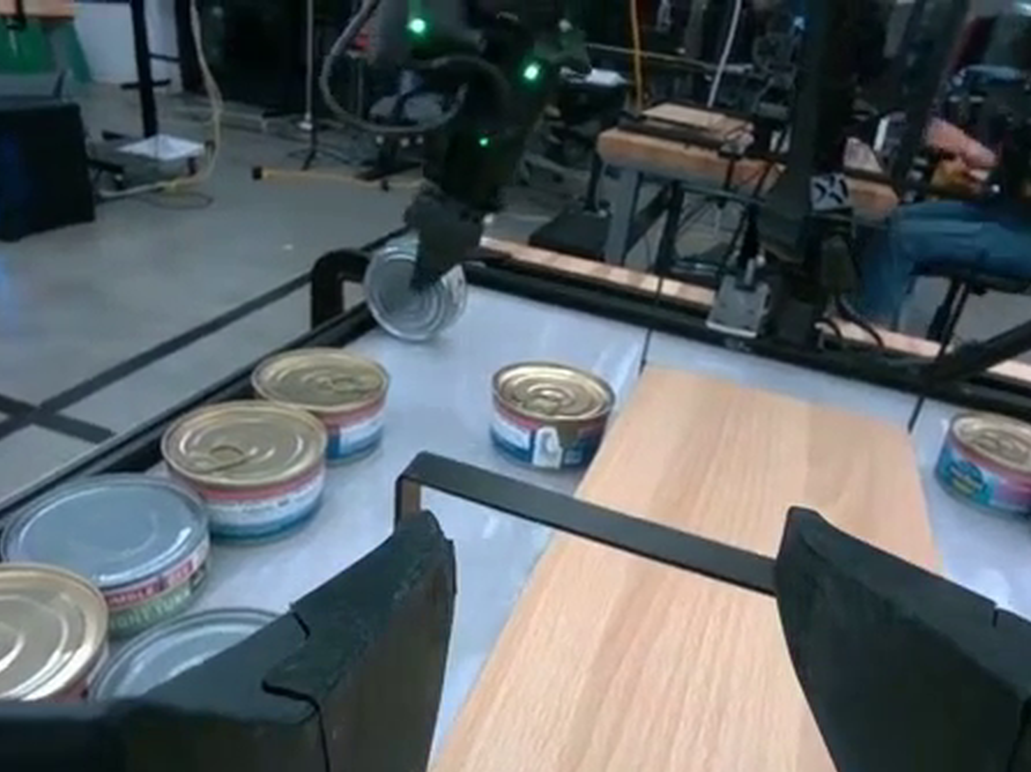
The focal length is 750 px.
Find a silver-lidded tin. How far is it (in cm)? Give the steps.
Pixel: (116, 528)
Edge pixels: (52, 494), (194, 593)
Apparent size = √((194 − 52)² + (593 − 494)²) = 173 px
True size ≈ 8.9 cm
Distance from the camera = focal length × true size ÷ apparent size = 750 × 8.9 ÷ 173 = 38.6 cm
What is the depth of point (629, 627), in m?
0.338
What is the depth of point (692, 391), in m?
0.571
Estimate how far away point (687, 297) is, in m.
0.890
